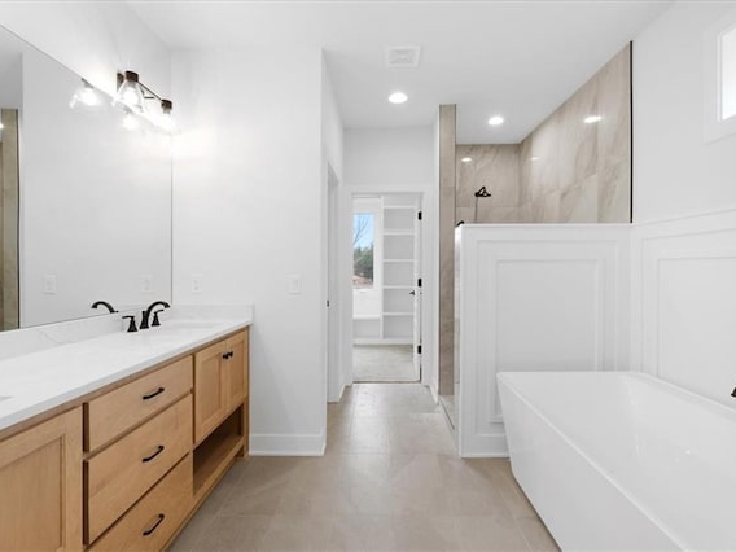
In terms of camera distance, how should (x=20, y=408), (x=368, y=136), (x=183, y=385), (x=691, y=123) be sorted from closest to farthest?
(x=20, y=408)
(x=183, y=385)
(x=691, y=123)
(x=368, y=136)

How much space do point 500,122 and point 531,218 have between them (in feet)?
3.47

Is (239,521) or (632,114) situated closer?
(239,521)

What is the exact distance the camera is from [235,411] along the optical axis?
2.56 meters

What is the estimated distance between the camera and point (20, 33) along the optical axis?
160 centimetres

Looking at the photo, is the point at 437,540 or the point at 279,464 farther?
the point at 279,464

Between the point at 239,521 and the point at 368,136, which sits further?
the point at 368,136

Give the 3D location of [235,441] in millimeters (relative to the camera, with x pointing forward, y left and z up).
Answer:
(2481, 823, -1023)

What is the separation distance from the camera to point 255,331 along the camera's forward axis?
2.67 meters

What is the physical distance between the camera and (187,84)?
8.76 ft

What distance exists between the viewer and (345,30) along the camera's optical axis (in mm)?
2454

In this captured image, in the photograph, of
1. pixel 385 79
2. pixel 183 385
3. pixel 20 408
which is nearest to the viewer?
pixel 20 408

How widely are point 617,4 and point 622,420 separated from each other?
227 cm

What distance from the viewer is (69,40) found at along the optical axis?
1.84 meters

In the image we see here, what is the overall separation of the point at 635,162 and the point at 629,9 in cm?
86

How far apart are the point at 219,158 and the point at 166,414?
1702 millimetres

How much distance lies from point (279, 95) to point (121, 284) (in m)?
1.53

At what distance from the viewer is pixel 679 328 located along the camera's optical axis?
2.22 m

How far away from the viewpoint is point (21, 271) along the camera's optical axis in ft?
5.17

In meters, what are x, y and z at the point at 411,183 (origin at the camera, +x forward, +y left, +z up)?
(4.14, -0.44, 0.95)

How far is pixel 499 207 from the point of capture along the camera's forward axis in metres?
4.70

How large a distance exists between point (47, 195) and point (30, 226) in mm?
169

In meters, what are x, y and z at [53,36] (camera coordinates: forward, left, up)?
(1.76, 1.40, 1.06)
